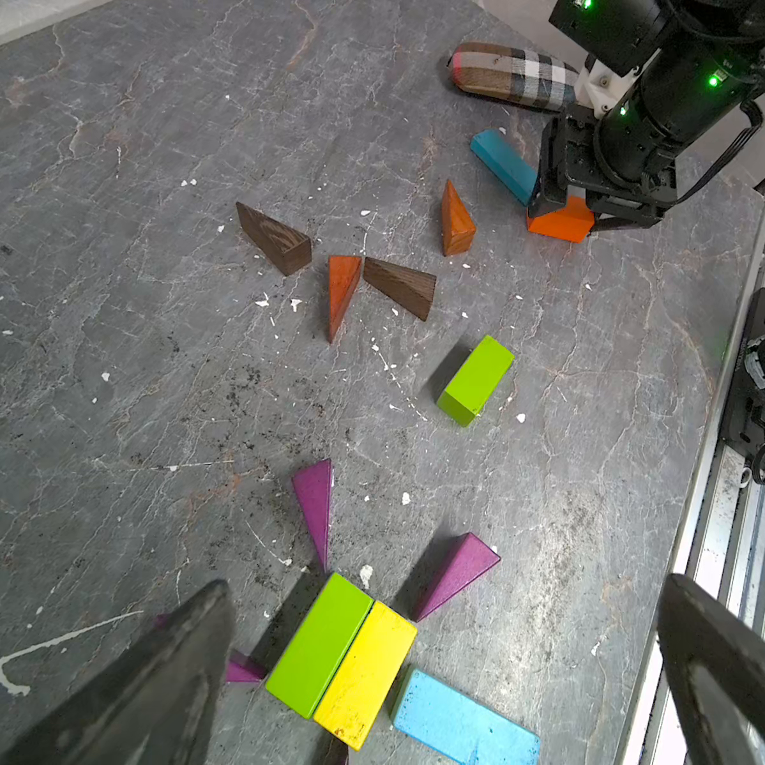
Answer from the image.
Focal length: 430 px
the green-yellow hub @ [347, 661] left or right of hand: Left.
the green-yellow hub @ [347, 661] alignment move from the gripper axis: 5.4 centimeters to the left, 15.2 centimeters down.
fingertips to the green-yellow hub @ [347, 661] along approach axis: 7.7 centimeters.
